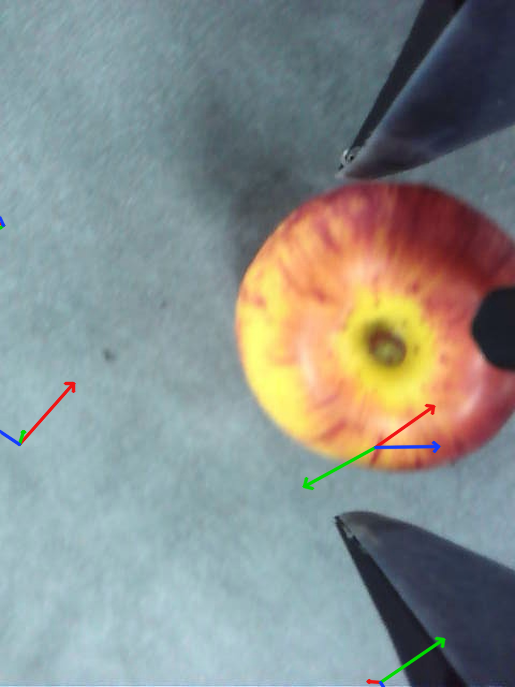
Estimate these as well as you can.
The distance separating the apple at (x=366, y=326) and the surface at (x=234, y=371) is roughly 0.074 metres.
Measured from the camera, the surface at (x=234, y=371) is 0.164 metres away.
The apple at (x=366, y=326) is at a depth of 0.098 metres.
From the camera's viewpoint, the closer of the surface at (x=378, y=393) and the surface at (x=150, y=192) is the surface at (x=378, y=393).
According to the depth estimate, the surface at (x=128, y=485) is 0.171 metres from the camera.
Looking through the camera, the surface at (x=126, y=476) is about 0.171 metres away.
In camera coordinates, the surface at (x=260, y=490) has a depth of 0.166 metres.
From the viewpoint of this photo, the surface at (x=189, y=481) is 0.169 metres away.
